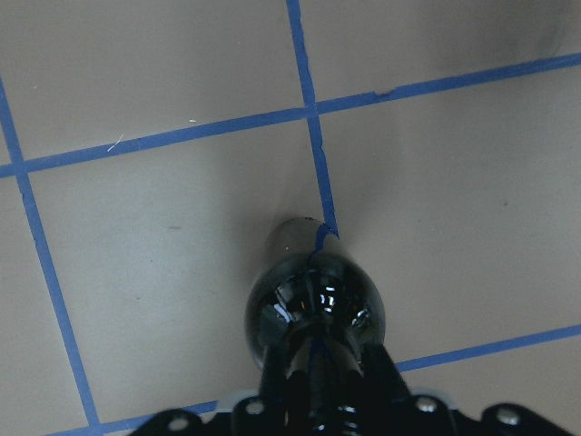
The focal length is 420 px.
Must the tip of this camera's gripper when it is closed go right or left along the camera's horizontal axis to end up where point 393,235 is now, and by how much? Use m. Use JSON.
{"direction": "right", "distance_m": 0.074}

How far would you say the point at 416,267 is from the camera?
1.209 ft

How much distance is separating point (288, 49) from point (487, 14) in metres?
0.164

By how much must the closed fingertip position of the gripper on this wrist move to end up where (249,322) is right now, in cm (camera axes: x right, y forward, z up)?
(-3.4, 4.4, 0.7)

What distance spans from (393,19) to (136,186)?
0.248 m

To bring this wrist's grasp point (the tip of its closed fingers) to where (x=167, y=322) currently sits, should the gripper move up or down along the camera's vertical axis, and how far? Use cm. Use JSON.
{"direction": "down", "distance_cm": 3.3}

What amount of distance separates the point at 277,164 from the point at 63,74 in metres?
0.182

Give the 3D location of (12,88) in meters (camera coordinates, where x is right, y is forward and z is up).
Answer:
(-0.222, 0.329, 0.101)

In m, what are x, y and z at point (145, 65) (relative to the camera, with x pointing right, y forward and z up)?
(-0.117, 0.331, 0.120)

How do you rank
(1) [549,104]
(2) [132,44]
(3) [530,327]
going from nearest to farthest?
(2) [132,44] < (1) [549,104] < (3) [530,327]

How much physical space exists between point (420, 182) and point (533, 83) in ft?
0.404

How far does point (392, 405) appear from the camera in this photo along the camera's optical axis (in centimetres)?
11.9

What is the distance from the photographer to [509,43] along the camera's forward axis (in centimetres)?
34.2

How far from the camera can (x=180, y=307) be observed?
0.364 m

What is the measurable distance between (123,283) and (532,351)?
1.223ft

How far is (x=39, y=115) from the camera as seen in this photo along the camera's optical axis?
13.13 inches

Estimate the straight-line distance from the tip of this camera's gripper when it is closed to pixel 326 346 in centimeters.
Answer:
0.9

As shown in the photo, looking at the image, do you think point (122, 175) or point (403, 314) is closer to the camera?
point (122, 175)

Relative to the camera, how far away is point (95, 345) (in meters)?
0.365

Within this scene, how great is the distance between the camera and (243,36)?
331 mm

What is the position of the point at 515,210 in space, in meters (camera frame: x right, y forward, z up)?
(0.192, 0.365, 0.006)

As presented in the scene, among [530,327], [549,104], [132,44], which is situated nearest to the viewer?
[132,44]

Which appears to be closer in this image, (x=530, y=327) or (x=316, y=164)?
(x=316, y=164)

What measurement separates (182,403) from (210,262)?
13.4cm

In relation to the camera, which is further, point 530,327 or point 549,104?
point 530,327

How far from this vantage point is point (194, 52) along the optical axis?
0.332 m

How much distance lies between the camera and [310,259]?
20.7cm
